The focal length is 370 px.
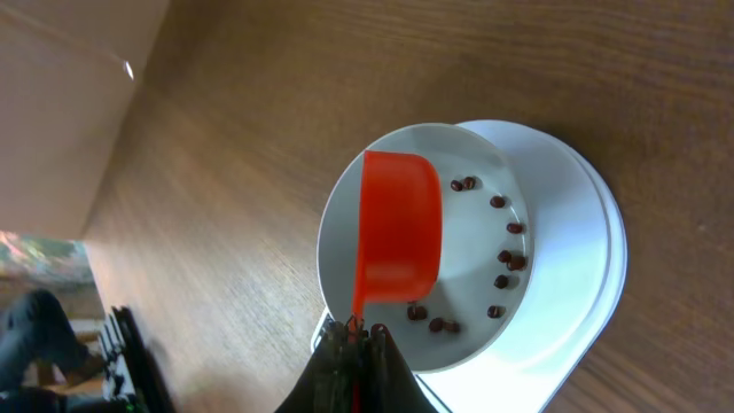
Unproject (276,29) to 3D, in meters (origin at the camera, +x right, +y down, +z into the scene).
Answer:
(-0.110, -0.223, 0.468)

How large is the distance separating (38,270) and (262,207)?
2.517 m

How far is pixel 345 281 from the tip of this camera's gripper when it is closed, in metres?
0.123

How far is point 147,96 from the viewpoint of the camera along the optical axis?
729 mm

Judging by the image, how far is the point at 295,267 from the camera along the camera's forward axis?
0.356 metres

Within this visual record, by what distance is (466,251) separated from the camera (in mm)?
207

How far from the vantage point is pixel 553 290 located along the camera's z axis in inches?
7.00

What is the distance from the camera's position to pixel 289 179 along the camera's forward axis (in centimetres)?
38.8

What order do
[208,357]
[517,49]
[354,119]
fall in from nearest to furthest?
[517,49], [354,119], [208,357]

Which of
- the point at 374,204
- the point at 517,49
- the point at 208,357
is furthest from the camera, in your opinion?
the point at 208,357

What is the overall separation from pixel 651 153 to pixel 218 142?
47.0 centimetres

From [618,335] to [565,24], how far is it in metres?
0.191

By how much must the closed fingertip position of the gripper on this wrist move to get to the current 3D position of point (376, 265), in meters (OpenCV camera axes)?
(0.004, -0.018, 0.008)

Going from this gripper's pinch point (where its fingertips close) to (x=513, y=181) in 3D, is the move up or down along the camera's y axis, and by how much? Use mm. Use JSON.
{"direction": "up", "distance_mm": 46}

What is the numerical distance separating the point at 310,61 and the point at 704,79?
33.4cm

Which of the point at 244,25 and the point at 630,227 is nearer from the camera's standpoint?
the point at 630,227

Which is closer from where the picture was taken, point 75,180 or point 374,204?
point 374,204

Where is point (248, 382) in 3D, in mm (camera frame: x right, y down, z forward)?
(-114, 175, 366)

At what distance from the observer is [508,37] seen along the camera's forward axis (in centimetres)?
26.3

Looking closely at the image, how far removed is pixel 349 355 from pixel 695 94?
0.226 metres

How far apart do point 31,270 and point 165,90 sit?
220.8 centimetres

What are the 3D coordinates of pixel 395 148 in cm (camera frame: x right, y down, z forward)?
(1.7, -3.1, 20.4)

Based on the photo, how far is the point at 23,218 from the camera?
2.473 ft

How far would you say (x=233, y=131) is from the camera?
485 millimetres

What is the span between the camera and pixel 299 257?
1.161 ft

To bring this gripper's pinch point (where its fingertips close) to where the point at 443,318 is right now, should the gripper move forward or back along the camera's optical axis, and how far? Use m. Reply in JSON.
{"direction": "forward", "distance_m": 0.111}

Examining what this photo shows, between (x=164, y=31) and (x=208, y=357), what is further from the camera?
(x=164, y=31)
